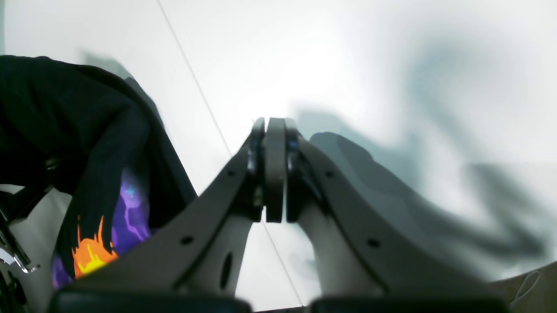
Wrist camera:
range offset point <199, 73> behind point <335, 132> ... 1.7 inches
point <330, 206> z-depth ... 2.8 inches
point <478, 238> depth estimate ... 4.8 inches
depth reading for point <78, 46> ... 10.7 inches
